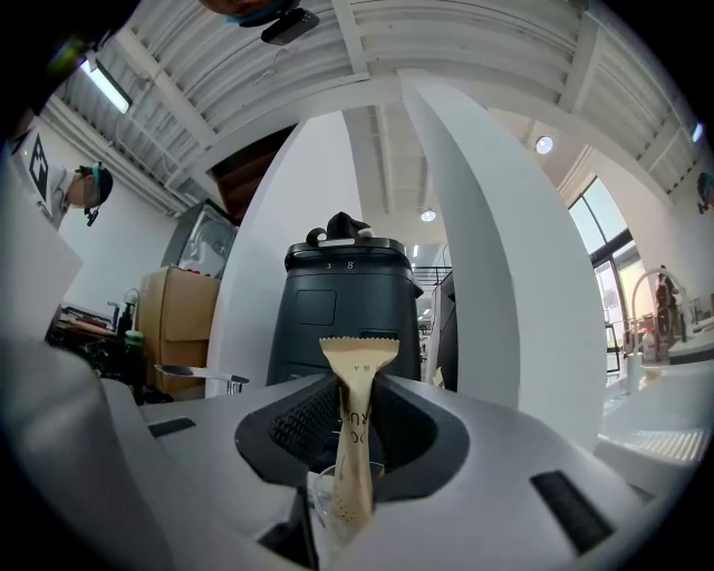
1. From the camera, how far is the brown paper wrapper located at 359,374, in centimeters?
10.1 centimeters
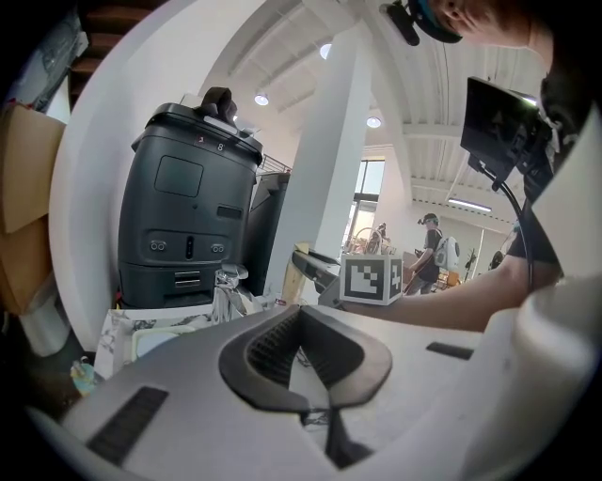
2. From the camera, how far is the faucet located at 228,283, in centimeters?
20.8 centimeters
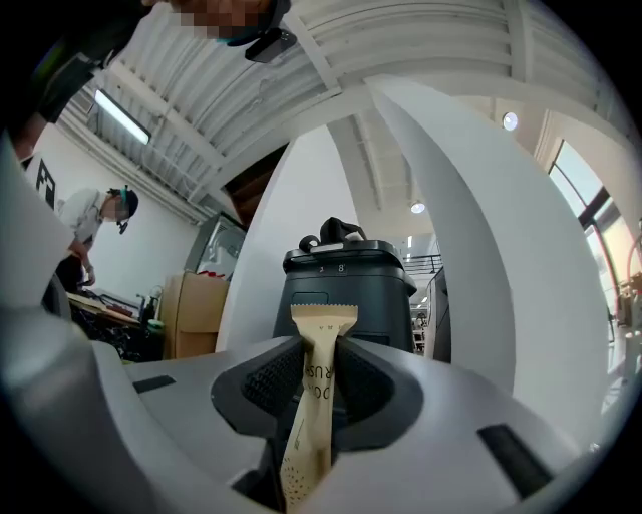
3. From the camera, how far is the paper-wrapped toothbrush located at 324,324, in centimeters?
10.5 centimeters
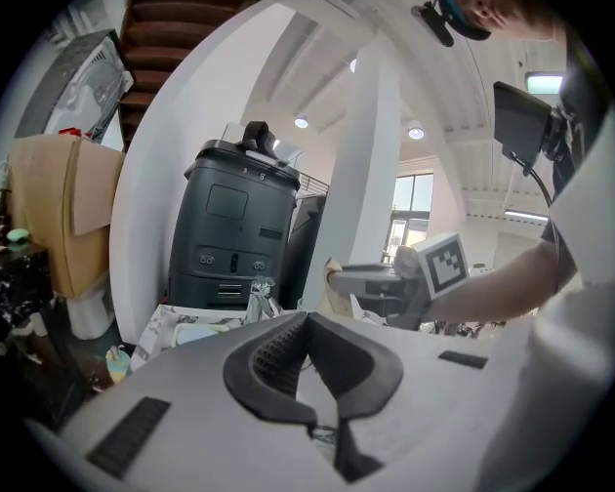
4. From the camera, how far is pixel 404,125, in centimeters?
372.6 centimeters
